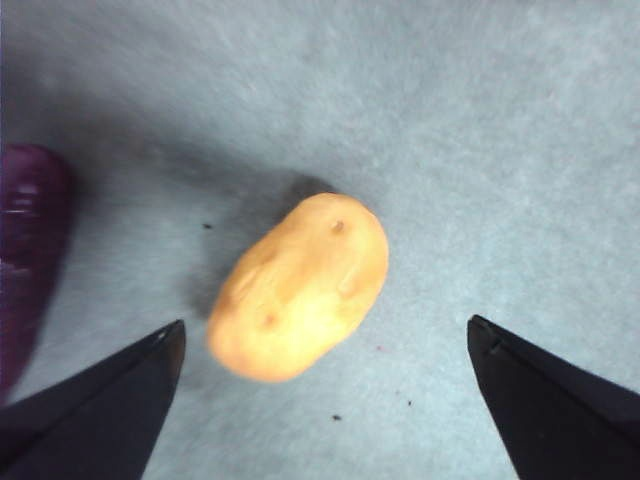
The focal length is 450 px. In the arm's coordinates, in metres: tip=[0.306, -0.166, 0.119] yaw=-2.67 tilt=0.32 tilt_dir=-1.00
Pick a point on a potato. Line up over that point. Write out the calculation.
Potato: at (300, 284)
Where the gripper would land: (331, 299)
Error right in the picture ≈ -0.013 m
Error up in the picture ≈ 0.007 m
Picture right, in the arm's axes = (cos(yaw), sin(yaw)) = (cos(-2.67), sin(-2.67)) = (-0.891, -0.454)
Picture up, in the arm's axes = (-sin(yaw), cos(yaw)) = (0.454, -0.891)
Move = error right × picture right + error up × picture up = -0.013 × (-0.891, -0.454) + 0.007 × (0.454, -0.891) = (0.015, 0.000) m
New position = tip + move = (0.306, -0.166) + (0.015, 0.000) = (0.321, -0.166) m
Distance to move = √(0.015² + 0.000²) = 0.015 m
Lined up to begin with (within 0.02 m)? 0.015 < 0.02, so yes
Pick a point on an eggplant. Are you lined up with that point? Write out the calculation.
Eggplant: at (25, 240)
Where the gripper would land: (331, 299)
Error right in the picture ≈ -0.138 m
Error up in the picture ≈ 0.025 m
Picture right, in the arm's axes = (cos(yaw), sin(yaw)) = (cos(-2.67), sin(-2.67)) = (-0.891, -0.454)
Picture up, in the arm's axes = (-sin(yaw), cos(yaw)) = (0.454, -0.891)
Move = error right × picture right + error up × picture up = -0.138 × (-0.891, -0.454) + 0.025 × (0.454, -0.891) = (0.134, 0.040) m
New position = tip + move = (0.306, -0.166) + (0.134, 0.040) = (0.440, -0.126) m
Distance to move = √(0.134² + 0.040²) = 0.140 m
Lined up (within 0.02 m)? 0.140 ≥ 0.02, so no
